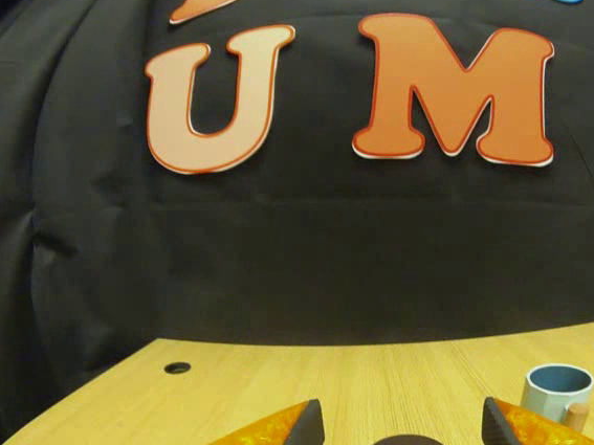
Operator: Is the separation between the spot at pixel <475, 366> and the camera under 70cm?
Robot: yes
